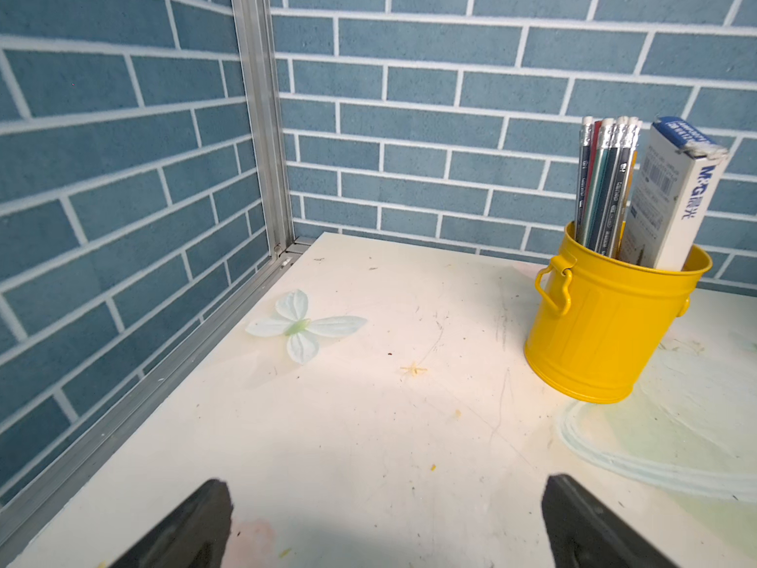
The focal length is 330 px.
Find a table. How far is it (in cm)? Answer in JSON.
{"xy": [360, 463], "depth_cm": 22.0}
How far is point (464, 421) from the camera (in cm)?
25.0
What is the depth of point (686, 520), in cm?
20.4
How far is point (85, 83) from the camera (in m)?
0.261
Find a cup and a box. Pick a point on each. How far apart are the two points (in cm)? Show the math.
Cup: pixel (600, 326), depth ≈ 23.6 cm
Box: pixel (671, 193), depth ≈ 20.4 cm
Offset across the image ≈ 8.3 cm
Depth offset = 23.6 − 20.4 = 3.2 cm
Straight-line distance = √(offset across the image² + depth offset²) = √(8.3² + 3.2²) = 8.9 cm
